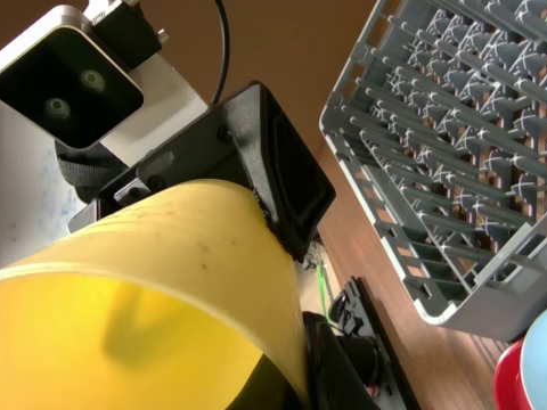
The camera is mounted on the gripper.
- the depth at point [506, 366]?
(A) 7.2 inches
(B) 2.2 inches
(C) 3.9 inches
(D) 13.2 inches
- D
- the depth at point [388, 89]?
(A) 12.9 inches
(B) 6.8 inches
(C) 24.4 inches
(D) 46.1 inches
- C
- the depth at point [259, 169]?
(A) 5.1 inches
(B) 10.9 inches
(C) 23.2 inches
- A
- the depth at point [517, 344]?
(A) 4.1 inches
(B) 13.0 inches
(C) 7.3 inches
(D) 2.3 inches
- B
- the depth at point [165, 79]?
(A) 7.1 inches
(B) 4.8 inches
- A
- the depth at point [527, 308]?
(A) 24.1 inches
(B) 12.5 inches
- B
